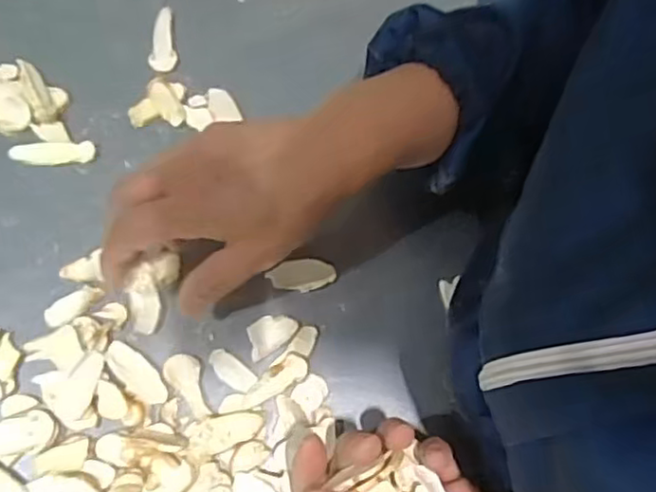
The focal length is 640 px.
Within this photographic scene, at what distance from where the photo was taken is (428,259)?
0.43 metres

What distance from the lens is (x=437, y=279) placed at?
1.403 feet

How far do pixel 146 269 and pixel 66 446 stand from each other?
11.6 cm

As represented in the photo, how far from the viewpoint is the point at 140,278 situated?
0.41m

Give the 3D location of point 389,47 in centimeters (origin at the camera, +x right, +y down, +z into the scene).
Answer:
(3.6, -11.8, 38.4)

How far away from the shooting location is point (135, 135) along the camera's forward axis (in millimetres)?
458

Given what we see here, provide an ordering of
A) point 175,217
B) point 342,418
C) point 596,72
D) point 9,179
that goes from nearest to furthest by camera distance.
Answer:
point 596,72 < point 175,217 < point 342,418 < point 9,179

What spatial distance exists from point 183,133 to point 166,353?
15.8 cm

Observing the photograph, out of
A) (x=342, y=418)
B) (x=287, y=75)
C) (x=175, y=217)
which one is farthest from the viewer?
(x=287, y=75)

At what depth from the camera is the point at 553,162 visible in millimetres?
267

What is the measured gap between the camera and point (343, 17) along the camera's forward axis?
1.651ft

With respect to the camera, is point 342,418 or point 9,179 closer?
point 342,418

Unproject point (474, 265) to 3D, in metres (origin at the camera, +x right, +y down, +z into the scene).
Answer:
(0.096, 0.013, 0.420)

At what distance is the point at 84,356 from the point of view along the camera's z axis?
389 millimetres

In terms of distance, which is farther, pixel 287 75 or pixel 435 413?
pixel 287 75

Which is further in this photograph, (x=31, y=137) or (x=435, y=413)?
(x=31, y=137)

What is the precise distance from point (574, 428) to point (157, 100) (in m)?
0.36

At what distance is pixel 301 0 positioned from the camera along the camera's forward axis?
1.667 ft

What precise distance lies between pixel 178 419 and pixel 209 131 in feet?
0.57

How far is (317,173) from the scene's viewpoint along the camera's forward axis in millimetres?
343

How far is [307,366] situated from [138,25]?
0.29 meters

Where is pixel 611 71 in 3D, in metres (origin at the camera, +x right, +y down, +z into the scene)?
(0.108, -0.066, 0.246)

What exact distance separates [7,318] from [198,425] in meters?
0.14
